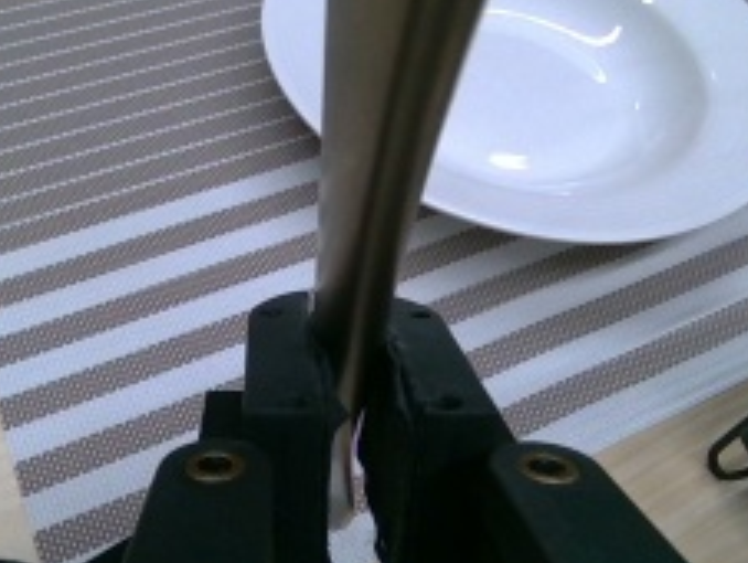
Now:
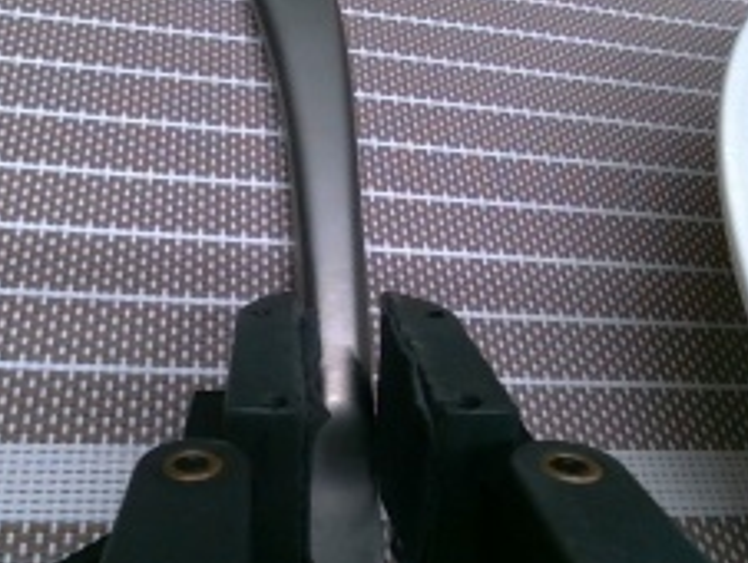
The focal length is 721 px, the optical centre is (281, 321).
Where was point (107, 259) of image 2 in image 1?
[53, 173]
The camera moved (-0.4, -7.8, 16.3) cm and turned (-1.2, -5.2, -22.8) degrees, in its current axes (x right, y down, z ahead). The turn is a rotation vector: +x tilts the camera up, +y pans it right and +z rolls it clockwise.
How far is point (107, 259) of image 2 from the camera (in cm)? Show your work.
Match in image 1: (53, 173)
Lens distortion: small
Without the rotation = (53, 173) rotated by (1.2, 5.2, 22.8) degrees = (197, 98)
Shift in y = 98 - 259 = -161 px
Pixels from centre = 98 - 321 = -223 px
Depth = (focal length * move down - pixels from centre * move ahead) / shift = (721 * (-7.8) - (-223) * 16.3) / (-161) = (-5623.8 - (-3634.9)) / (-161) = -1988.9 / (-161) = 12.4 cm
